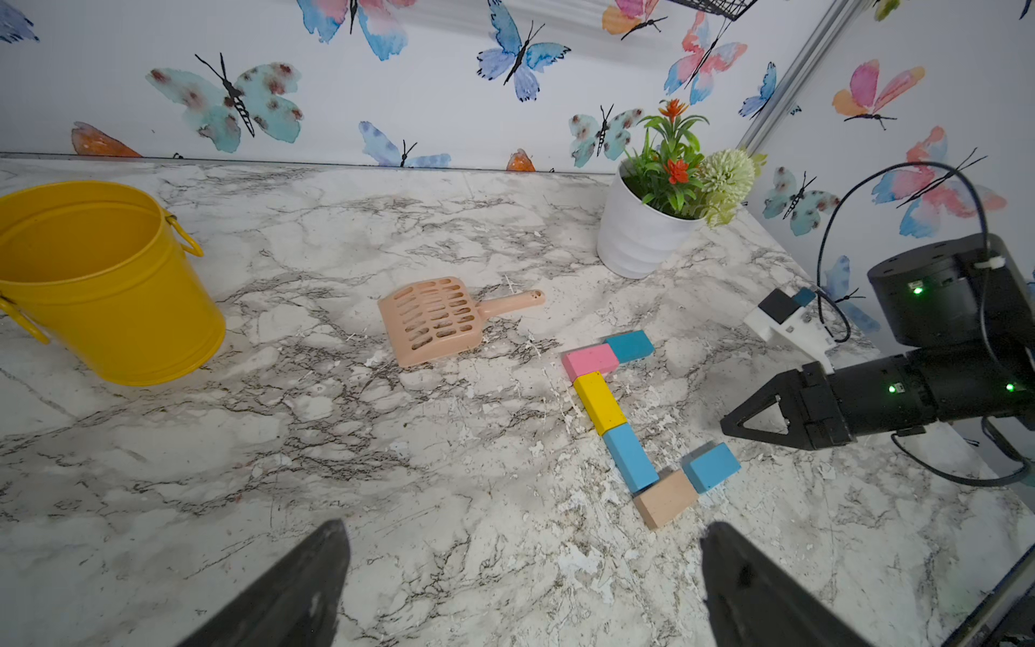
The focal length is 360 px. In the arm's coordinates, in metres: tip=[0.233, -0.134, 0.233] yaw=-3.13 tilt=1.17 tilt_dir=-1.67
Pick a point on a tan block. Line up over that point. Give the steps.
Tan block: pixel (670, 495)
Spot straight below the gripper: (446, 608)
Offset right in the picture: about 0.195 m
Offset up in the picture: about 0.083 m
Picture right, in the arm's axes = (cos(yaw), sin(yaw)) = (cos(-3.13), sin(-3.13)) = (-1.000, -0.012)
Picture up, in the arm's axes = (-sin(yaw), cos(yaw)) = (0.012, -1.000)
Move = offset right * picture right + offset up * picture up = 0.195 * (-1.000, -0.012) + 0.083 * (0.012, -1.000) = (-0.194, -0.085) m
New position = tip + move = (0.233, -0.134) + (-0.194, -0.085) = (0.039, -0.219) m
Distance to move = sqrt((-0.194)^2 + (-0.085)^2) = 0.212 m
Lined up before moving (within 0.02 m)? 0.212 >= 0.02, so no
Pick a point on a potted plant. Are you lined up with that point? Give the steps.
Potted plant: pixel (677, 190)
Spot straight below the gripper: (446, 608)
Offset right in the picture: about 0.208 m
Offset up in the picture: about 0.368 m
Picture right, in the arm's axes = (cos(yaw), sin(yaw)) = (cos(-3.13), sin(-3.13)) = (-1.000, -0.012)
Picture up, in the arm's axes = (-sin(yaw), cos(yaw)) = (0.012, -1.000)
Move = offset right * picture right + offset up * picture up = 0.208 * (-1.000, -0.012) + 0.368 * (0.012, -1.000) = (-0.204, -0.370) m
New position = tip + move = (0.233, -0.134) + (-0.204, -0.370) = (0.029, -0.504) m
Distance to move = sqrt((-0.204)^2 + (-0.370)^2) = 0.423 m
Lined up (within 0.02 m)? 0.423 >= 0.02, so no
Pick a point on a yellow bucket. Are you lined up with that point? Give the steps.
Yellow bucket: pixel (98, 275)
Spot straight below the gripper: (446, 608)
Offset right in the picture: about -0.246 m
Offset up in the picture: about 0.149 m
Picture right, in the arm's axes = (cos(yaw), sin(yaw)) = (cos(-3.13), sin(-3.13)) = (-1.000, -0.012)
Picture up, in the arm's axes = (-sin(yaw), cos(yaw)) = (0.012, -1.000)
Move = offset right * picture right + offset up * picture up = -0.246 * (-1.000, -0.012) + 0.149 * (0.012, -1.000) = (0.248, -0.146) m
New position = tip + move = (0.233, -0.134) + (0.248, -0.146) = (0.481, -0.280) m
Distance to move = sqrt(0.248^2 + (-0.146)^2) = 0.288 m
Lined up (within 0.02 m)? 0.288 >= 0.02, so no
